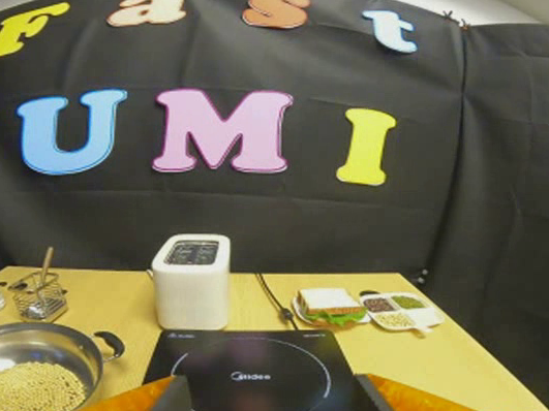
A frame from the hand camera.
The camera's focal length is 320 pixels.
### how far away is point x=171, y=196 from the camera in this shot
35.1 in

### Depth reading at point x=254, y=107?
34.5 in

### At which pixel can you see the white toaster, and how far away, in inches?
x=191, y=281, 18.3 in

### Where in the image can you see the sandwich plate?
x=331, y=305

